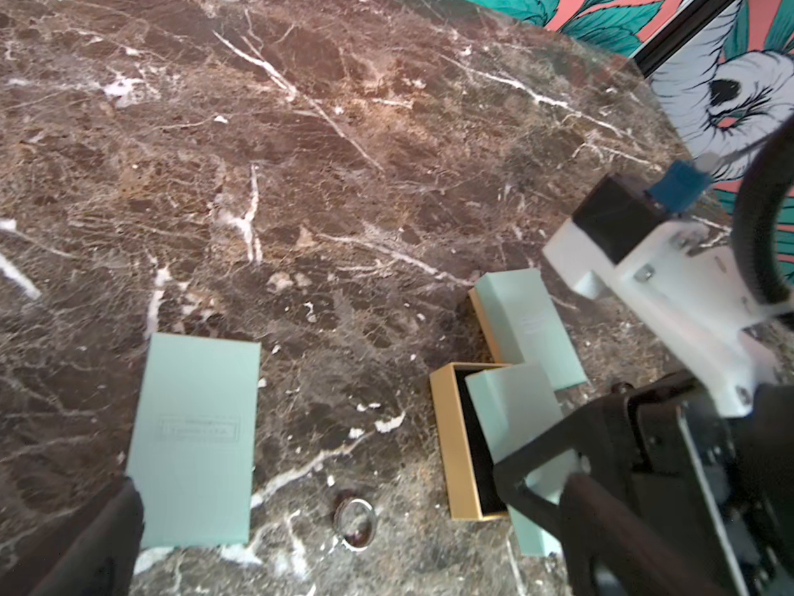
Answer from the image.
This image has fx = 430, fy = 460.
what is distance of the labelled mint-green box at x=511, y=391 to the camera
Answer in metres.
Its depth is about 0.240 m.

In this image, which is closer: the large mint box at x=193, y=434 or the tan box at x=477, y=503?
The large mint box is nearer.

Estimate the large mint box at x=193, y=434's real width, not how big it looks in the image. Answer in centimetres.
Roughly 5.0 cm.

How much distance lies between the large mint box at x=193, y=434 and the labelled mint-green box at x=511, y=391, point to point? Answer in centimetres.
Roughly 16.8 cm.

